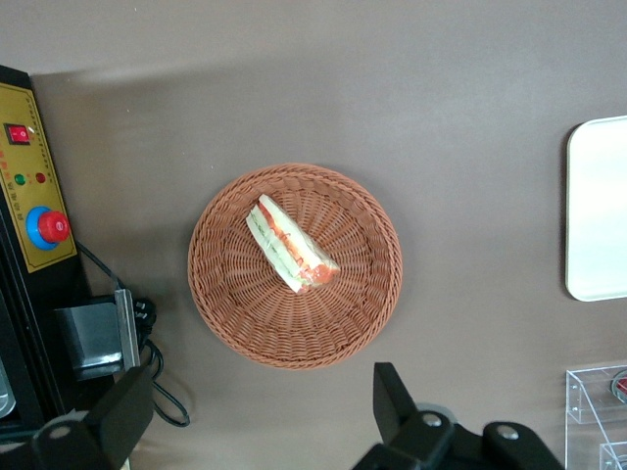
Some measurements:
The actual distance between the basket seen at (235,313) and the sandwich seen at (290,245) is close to 17 cm.
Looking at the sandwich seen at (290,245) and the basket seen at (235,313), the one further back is the basket.
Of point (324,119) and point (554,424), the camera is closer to point (324,119).
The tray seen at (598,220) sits 55 cm from the camera.
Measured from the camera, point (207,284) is 54 cm away.
